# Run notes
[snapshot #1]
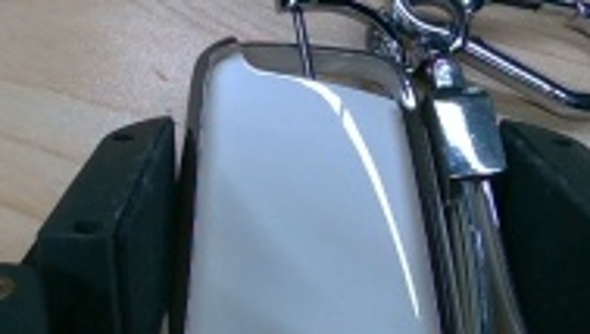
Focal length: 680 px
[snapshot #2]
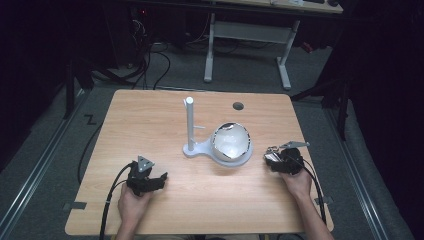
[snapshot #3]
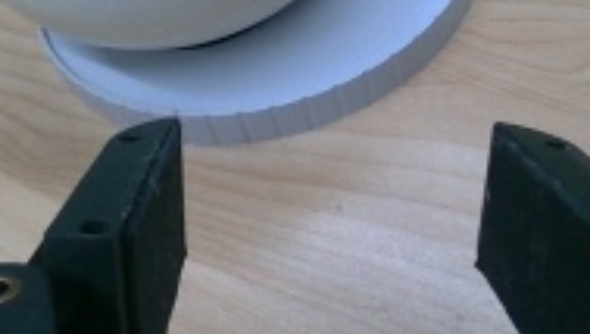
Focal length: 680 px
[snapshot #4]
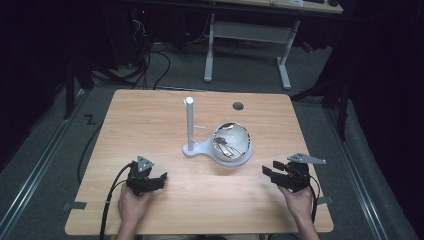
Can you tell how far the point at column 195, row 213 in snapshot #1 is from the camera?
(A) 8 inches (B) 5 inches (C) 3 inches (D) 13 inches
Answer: (C) 3 inches
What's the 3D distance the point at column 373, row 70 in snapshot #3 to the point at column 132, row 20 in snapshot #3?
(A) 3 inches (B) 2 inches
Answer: (A) 3 inches
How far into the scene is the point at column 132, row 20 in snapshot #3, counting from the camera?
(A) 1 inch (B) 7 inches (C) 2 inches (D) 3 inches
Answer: (B) 7 inches
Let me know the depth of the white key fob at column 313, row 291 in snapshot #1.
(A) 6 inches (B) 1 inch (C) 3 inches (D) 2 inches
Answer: (C) 3 inches
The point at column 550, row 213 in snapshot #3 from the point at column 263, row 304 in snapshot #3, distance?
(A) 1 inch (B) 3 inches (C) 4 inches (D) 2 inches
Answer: (C) 4 inches
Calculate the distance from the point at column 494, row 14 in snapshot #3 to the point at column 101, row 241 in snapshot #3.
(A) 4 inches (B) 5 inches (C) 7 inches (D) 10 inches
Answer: (C) 7 inches
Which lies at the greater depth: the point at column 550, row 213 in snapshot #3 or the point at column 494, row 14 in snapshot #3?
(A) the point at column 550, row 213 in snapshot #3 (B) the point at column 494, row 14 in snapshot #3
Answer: (B) the point at column 494, row 14 in snapshot #3
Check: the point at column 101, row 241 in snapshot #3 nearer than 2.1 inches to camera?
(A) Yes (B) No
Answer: (B) No
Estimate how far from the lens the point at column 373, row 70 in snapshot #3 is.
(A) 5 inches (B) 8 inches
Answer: (B) 8 inches
